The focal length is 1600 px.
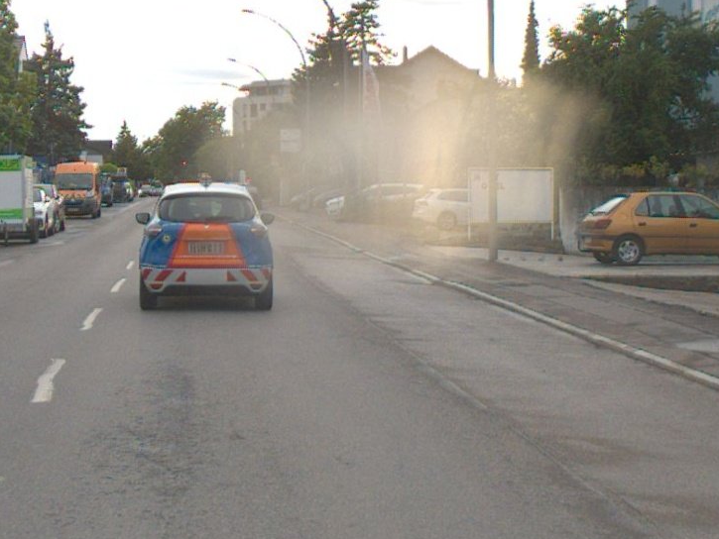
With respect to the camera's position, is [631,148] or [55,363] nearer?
[55,363]

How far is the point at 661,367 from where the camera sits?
48.0ft

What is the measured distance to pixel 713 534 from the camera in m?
7.53

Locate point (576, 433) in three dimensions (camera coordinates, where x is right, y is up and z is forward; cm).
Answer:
(138, -99, 1042)

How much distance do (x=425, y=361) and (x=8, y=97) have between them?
63582 mm

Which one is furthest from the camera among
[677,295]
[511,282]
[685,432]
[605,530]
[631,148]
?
[631,148]

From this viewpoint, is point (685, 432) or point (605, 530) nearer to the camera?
point (605, 530)

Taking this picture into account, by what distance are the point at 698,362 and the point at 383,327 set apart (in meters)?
3.96

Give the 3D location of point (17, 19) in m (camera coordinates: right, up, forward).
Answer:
(-16.68, 11.64, 76.80)

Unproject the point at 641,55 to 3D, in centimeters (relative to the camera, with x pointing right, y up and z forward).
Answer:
(794, 577, 4570)

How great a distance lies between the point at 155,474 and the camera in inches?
338

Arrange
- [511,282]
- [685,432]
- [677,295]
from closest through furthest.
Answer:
[685,432]
[677,295]
[511,282]

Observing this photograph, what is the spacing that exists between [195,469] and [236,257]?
10730 mm

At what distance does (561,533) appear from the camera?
7278mm

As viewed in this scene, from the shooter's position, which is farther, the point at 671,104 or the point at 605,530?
the point at 671,104

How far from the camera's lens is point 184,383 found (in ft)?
41.0

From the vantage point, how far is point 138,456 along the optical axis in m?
9.28

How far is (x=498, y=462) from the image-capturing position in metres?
9.10

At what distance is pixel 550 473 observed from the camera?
8.87m

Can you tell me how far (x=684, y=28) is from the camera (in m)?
45.5

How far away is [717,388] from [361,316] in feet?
21.5

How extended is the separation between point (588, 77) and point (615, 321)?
26.8 metres

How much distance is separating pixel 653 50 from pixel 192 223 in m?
28.6
